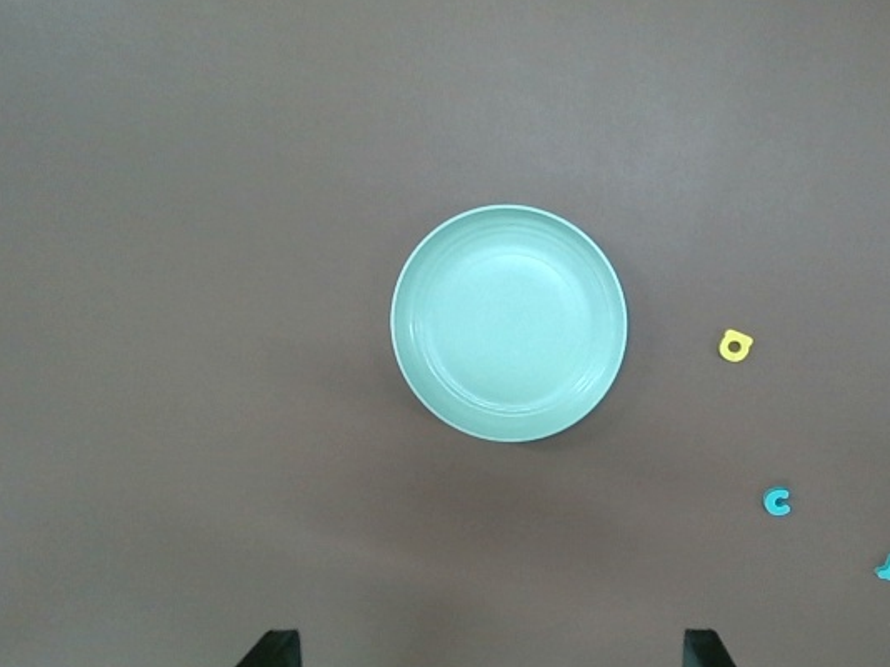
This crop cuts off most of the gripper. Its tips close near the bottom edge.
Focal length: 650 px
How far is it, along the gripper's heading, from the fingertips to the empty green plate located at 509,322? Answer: Approx. 40.1 cm.
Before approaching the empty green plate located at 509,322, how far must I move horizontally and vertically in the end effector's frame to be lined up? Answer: 1.3 cm left, 9.3 cm up.
